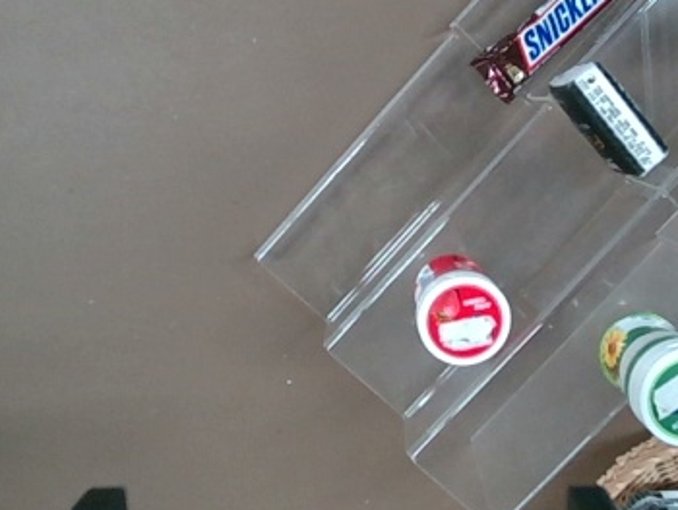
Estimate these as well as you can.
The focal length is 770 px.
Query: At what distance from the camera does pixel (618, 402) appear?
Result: 48.7 centimetres
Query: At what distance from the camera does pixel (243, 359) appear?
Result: 63.0 centimetres
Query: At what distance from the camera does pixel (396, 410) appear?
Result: 61.6 centimetres
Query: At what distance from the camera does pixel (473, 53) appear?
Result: 57.0 centimetres
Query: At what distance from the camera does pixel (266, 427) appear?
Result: 63.9 centimetres
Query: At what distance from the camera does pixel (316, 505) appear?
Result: 64.8 centimetres
